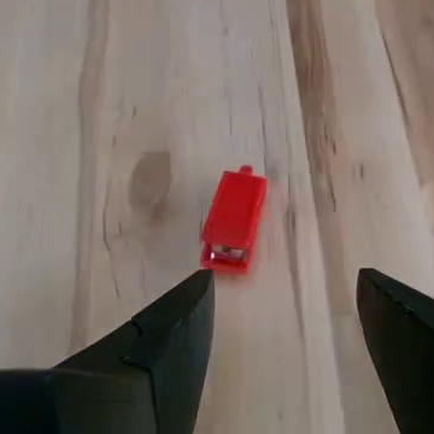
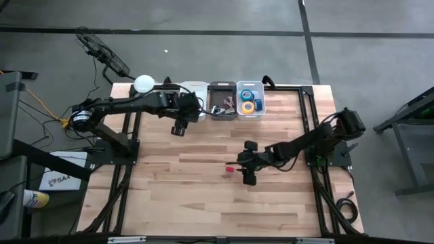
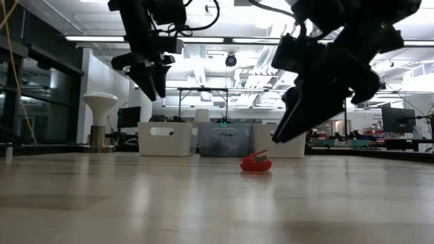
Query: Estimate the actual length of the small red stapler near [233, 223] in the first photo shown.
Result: approximately 41 millimeters
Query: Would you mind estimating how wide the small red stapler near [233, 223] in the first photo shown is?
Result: approximately 17 millimeters
